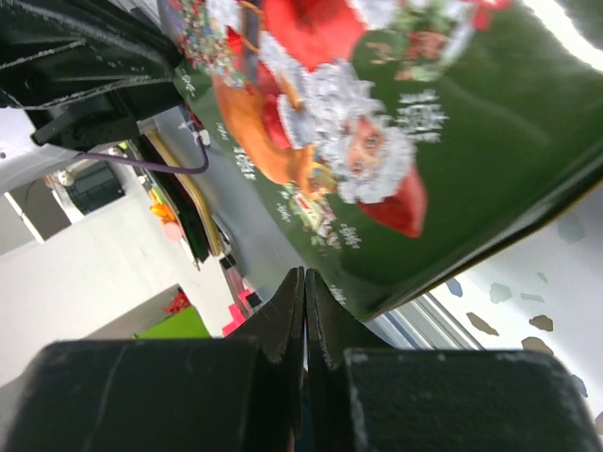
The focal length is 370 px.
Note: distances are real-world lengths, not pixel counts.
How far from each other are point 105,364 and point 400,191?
0.250ft

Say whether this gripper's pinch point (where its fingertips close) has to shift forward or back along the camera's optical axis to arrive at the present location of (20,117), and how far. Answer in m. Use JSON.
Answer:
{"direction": "forward", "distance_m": 0.192}

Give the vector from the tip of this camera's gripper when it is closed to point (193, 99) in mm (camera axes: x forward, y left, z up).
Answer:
(35, 56, 84)

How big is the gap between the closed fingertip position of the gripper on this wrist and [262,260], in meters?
0.417

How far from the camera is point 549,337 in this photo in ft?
0.546

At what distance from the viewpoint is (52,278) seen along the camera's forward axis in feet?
7.673

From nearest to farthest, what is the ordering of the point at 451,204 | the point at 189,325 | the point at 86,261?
the point at 451,204
the point at 189,325
the point at 86,261

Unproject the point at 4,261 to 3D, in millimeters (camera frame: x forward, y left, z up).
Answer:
(2335, 1944, -188)

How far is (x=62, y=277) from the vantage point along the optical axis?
7.733ft

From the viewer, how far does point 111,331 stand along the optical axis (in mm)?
2234

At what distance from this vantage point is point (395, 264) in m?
0.110

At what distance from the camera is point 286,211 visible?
15.9 cm

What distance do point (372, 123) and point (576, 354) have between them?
0.146m

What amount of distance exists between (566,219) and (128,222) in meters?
2.967

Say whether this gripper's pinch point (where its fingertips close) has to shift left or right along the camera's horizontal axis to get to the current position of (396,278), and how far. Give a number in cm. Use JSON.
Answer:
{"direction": "right", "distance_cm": 2.8}

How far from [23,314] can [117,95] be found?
2.491m

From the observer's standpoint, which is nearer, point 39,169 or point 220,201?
point 39,169

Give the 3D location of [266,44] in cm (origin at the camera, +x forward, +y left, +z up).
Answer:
(11.0, 1.3, 5.6)

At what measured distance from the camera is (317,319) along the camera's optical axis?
92 mm

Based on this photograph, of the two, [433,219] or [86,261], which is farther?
[86,261]

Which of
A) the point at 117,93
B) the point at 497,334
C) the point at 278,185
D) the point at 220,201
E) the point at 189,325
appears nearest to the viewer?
the point at 278,185

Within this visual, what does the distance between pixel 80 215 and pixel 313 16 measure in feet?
10.771

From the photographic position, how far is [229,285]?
876mm

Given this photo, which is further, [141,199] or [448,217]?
[141,199]

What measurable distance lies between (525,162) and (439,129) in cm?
1.8

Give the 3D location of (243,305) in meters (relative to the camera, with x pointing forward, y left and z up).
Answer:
(0.858, 0.151, -0.171)

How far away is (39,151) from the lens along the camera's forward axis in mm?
352
